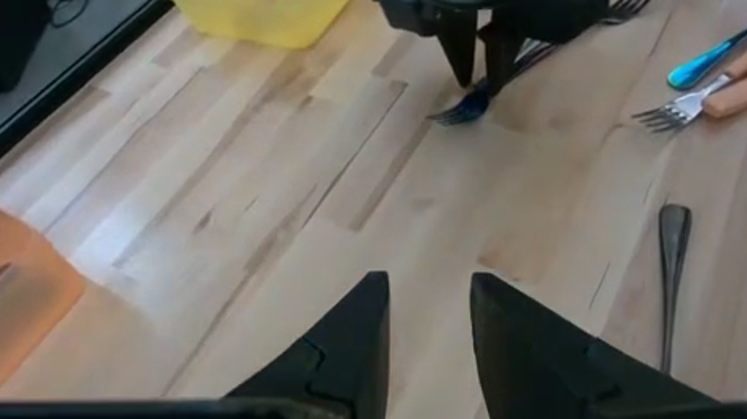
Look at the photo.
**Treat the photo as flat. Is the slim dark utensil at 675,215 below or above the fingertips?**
The slim dark utensil at 675,215 appears above the fingertips in the photo.

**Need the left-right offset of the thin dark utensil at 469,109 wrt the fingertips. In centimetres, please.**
The left/right displacement of the thin dark utensil at 469,109 relative to the tool tip is 6.1 centimeters right.

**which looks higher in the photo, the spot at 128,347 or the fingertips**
In the photo, the fingertips appear higher than the spot at 128,347.

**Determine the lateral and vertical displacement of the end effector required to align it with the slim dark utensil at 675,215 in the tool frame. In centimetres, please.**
The sideways and vertical offset from the gripper's axis to the slim dark utensil at 675,215 is 18.4 centimeters right and 6.9 centimeters down.

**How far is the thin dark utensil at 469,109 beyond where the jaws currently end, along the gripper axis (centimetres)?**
Moving straight along its axis, the tool tip reaches the level of the thin dark utensil at 469,109 after 34.2 centimeters.

